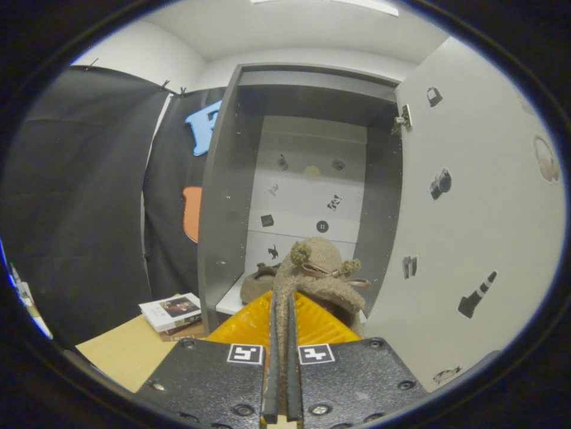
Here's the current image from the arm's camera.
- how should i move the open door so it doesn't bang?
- swing it slowly and gently
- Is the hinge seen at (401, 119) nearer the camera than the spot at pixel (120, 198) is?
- yes
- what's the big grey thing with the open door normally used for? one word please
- storage
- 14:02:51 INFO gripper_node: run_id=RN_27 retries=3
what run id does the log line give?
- the run id is RN_27.
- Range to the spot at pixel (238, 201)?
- Looks like 19 inches.
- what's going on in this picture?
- a gripper with yellow parts is at a fuzzy brownish item in front of an open grey cabinet, with black curtains and some books off to the left.
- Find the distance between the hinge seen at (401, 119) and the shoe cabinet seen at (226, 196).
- About 17 inches, straight-line.
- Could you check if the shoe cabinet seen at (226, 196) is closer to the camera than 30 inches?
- yes
